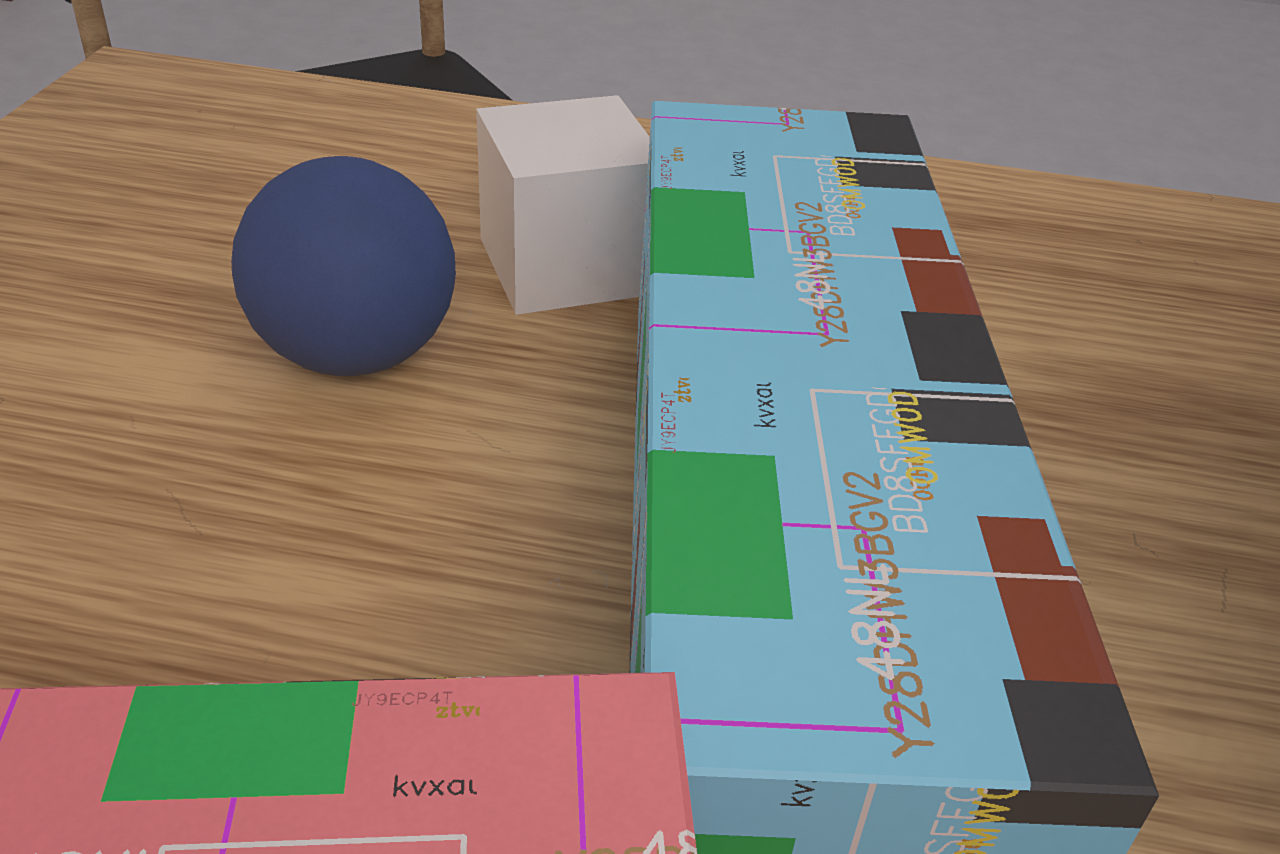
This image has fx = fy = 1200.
Input: distance camera the box seen at [851, 515]
In centimeters, please. Just the number.
Output: 19.2
Input: So which is further, the ball seen at [343, 266] or the cube seen at [563, 200]?
Output: cube
Input: Which lies at the greater depth: point [499, 762] or point [841, 278]?
Output: point [841, 278]
